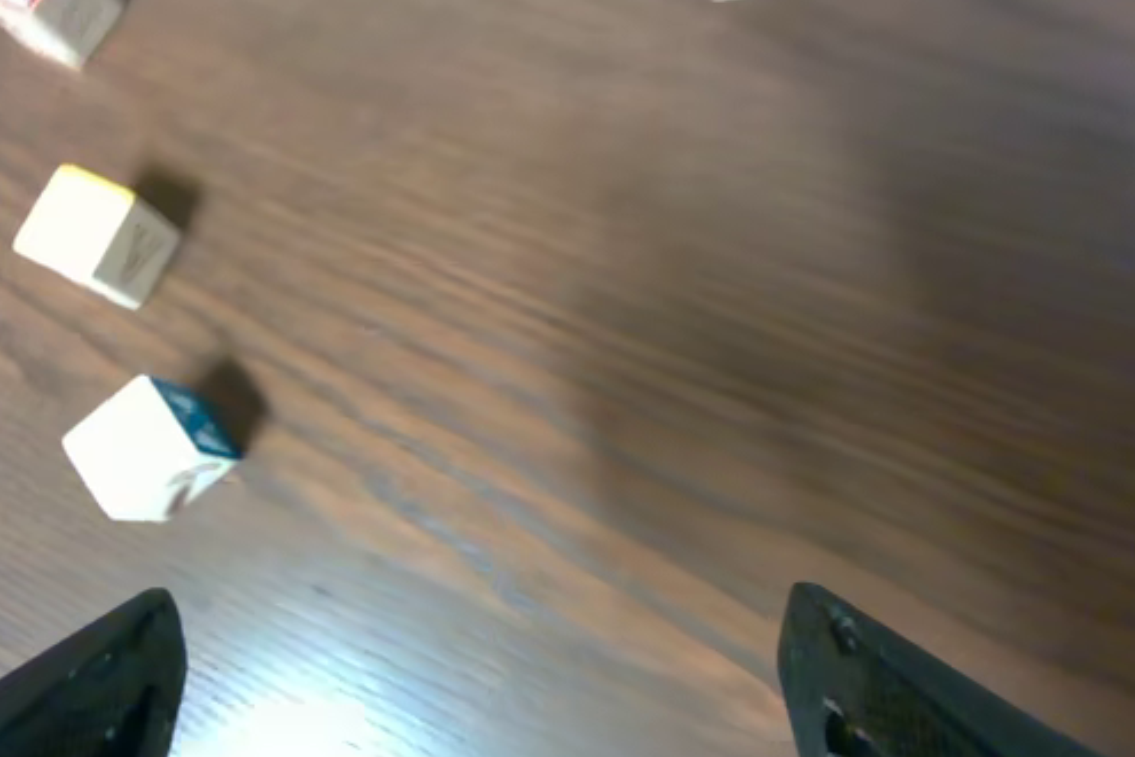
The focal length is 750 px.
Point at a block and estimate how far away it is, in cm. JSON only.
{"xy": [150, 450], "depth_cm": 20.7}
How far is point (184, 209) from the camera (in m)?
0.257
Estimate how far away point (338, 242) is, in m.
0.247
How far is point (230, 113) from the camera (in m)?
0.263
